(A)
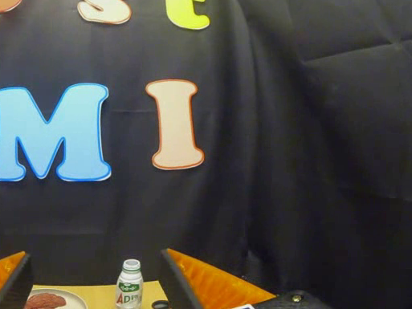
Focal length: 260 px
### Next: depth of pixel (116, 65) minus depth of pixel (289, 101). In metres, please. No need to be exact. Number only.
-0.10

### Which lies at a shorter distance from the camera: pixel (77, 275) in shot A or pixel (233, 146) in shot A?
pixel (77, 275) in shot A

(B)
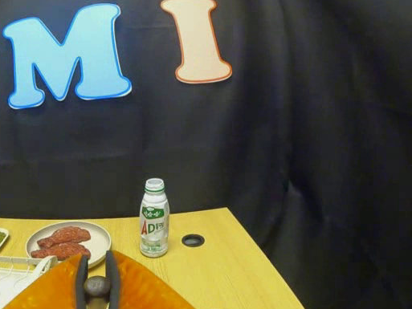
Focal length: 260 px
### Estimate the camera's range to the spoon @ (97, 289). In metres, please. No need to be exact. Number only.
0.09

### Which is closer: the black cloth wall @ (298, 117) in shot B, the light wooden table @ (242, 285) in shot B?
light wooden table

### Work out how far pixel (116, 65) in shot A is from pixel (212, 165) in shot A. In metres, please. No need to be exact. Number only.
0.42

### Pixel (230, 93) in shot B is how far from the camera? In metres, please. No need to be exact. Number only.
0.69

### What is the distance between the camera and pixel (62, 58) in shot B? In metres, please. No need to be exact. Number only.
0.53

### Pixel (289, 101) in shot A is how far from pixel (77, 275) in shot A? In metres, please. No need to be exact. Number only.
0.82

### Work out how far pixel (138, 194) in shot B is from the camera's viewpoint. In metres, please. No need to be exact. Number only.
0.68

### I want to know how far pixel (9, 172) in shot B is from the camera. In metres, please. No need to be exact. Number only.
0.55

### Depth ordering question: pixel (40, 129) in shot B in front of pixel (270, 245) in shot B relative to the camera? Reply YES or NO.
YES

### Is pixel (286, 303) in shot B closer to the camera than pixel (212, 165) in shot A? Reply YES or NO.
YES

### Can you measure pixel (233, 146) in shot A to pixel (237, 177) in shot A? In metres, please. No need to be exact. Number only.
0.11

